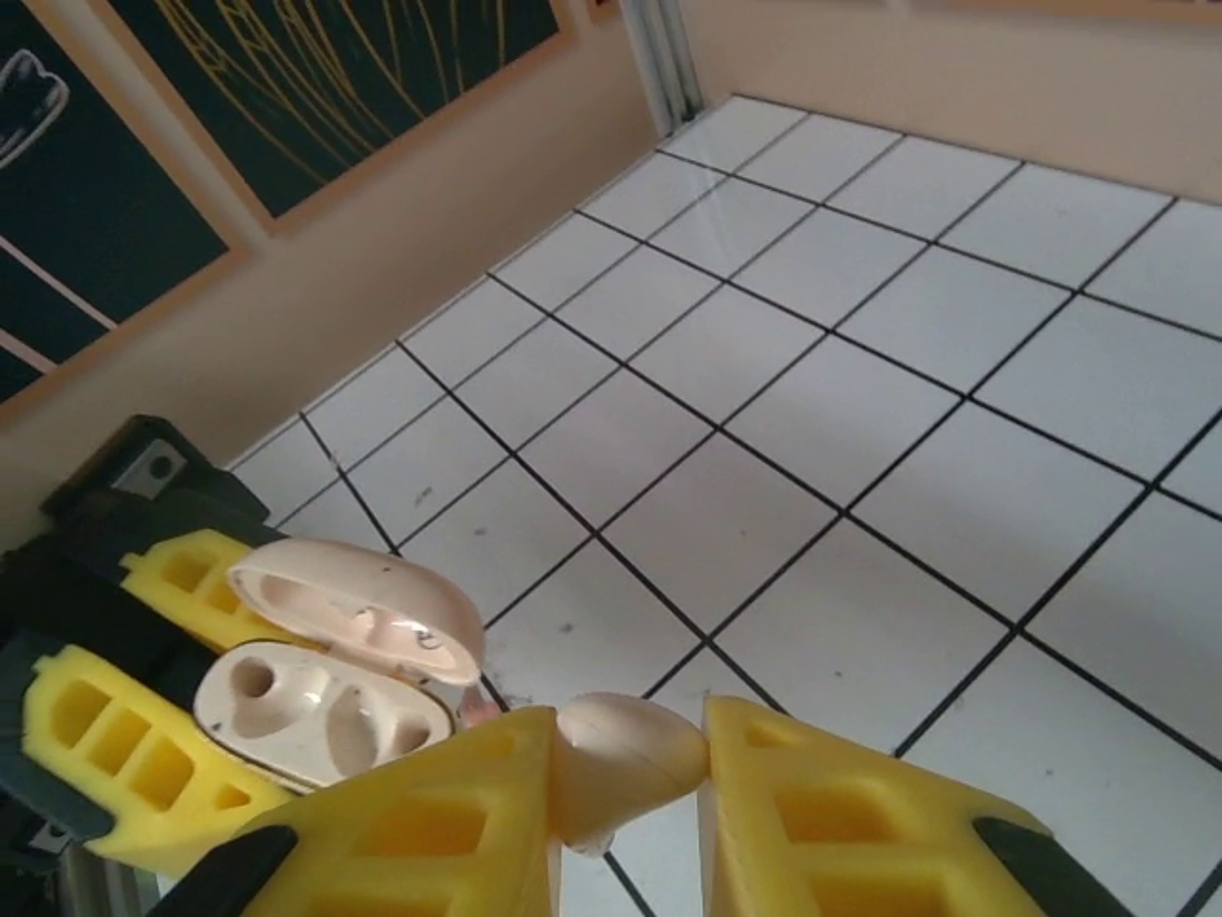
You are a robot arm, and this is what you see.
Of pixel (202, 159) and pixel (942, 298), pixel (942, 298) is lower.
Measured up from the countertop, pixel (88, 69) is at twenty-six centimetres.
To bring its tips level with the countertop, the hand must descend twenty-six centimetres.
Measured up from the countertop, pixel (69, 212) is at nineteen centimetres.
